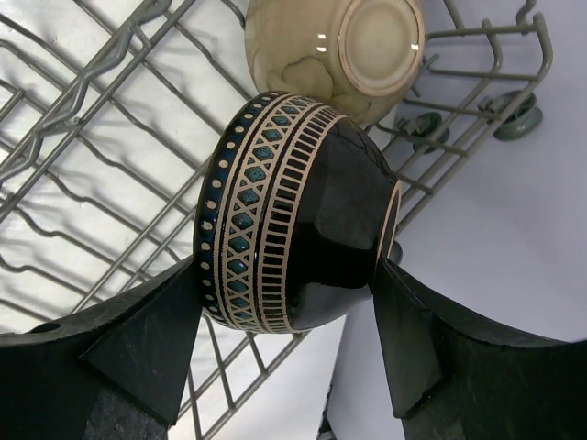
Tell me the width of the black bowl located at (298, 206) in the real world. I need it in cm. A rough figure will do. 7
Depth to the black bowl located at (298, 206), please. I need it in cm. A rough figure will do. 12
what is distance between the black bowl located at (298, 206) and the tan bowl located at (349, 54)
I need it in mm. 105
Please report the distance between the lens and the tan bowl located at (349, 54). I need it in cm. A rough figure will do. 18
